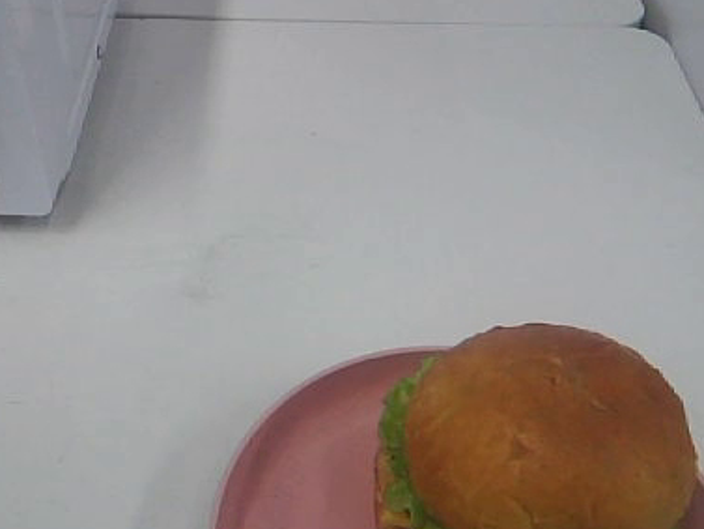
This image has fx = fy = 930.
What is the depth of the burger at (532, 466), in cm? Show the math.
Physical span ≈ 11.7 cm
Edges: (378, 514), (686, 419)
Span in the image = √((686 − 378)² + (514 − 419)²) = 322 px
Depth = focal length × physical span / span in the image = 930 × 11.7 / 322 = 33.8 cm
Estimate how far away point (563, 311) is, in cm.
49.5
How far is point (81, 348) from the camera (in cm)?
47.8
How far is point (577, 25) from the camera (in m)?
0.682
